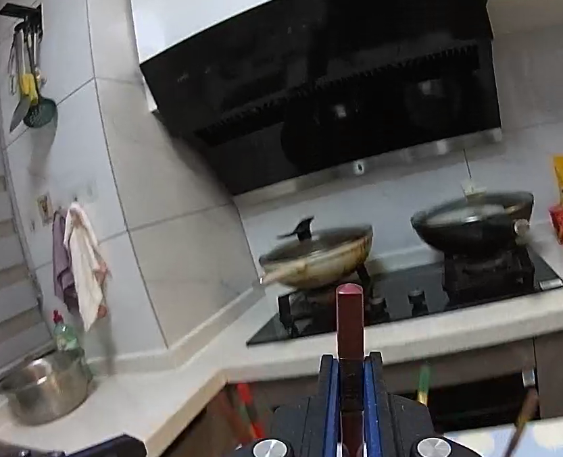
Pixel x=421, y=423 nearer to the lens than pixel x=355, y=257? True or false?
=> true
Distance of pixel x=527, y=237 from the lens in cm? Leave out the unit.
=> 112.1
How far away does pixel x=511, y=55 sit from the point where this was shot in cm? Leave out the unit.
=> 109.3
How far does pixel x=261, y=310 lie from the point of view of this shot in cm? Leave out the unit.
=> 130.6
